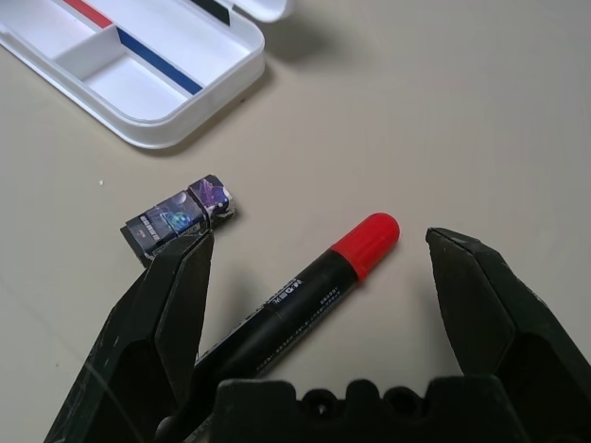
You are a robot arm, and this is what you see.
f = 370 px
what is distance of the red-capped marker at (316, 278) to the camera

14 cm

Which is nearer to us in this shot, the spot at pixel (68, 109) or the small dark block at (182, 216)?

the small dark block at (182, 216)

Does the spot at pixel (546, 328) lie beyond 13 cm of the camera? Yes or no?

no

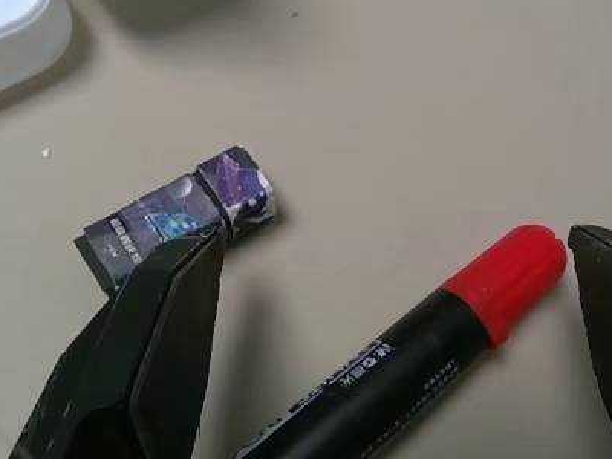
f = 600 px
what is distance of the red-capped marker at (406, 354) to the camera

13 cm

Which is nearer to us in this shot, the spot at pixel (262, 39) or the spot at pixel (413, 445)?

the spot at pixel (413, 445)

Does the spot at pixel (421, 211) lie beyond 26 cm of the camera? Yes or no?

no

